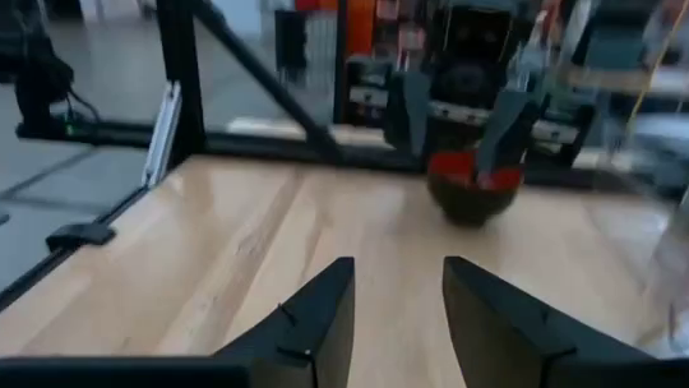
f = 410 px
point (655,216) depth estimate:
43.8 cm
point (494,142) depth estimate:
26.0 cm
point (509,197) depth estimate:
45.4 cm
